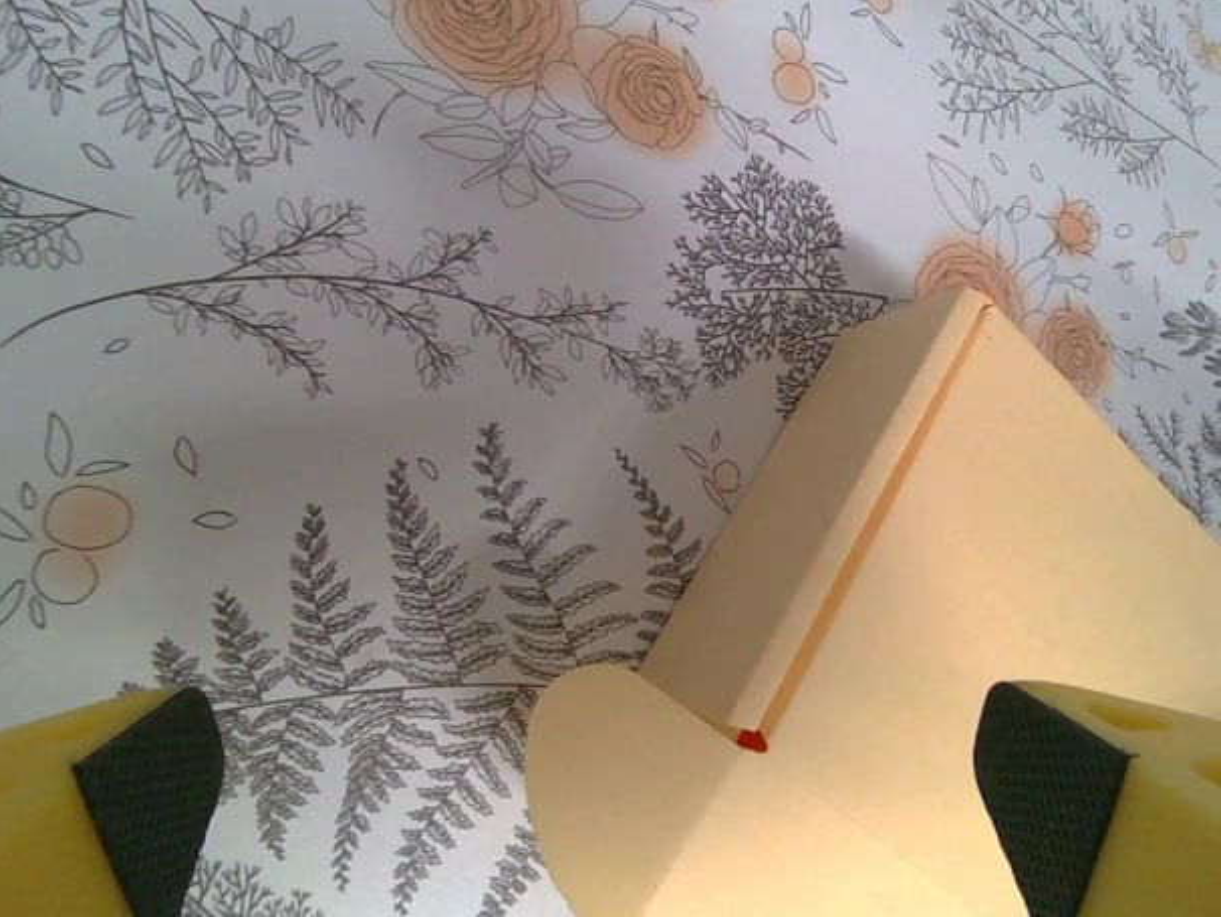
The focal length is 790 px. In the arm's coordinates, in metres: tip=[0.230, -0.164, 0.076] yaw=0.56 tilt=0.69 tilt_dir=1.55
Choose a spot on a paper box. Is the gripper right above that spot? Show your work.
Paper box: at (945, 533)
Spot straight below the gripper: (458, 647)
Gap right in the image ≈ 0.084 m
Gap up in the image ≈ 0.021 m
Image right, in the arm's axes = (cos(yaw), sin(yaw)) = (cos(0.56), sin(0.56)) = (0.847, 0.531)
Image up, in the arm's axes = (-sin(yaw), cos(yaw)) = (-0.531, 0.847)
Move = gap right · image right + gap up · image up = 0.084 · (0.847, 0.531) + 0.021 · (-0.531, 0.847) = (0.060, 0.062) m
New position = tip + move = (0.230, -0.164) + (0.060, 0.062) = (0.290, -0.102) m
Length of the move = √(0.060² + 0.062²) = 0.086 m
Lined up (within 0.02 m)? 0.086 ≥ 0.02, so no
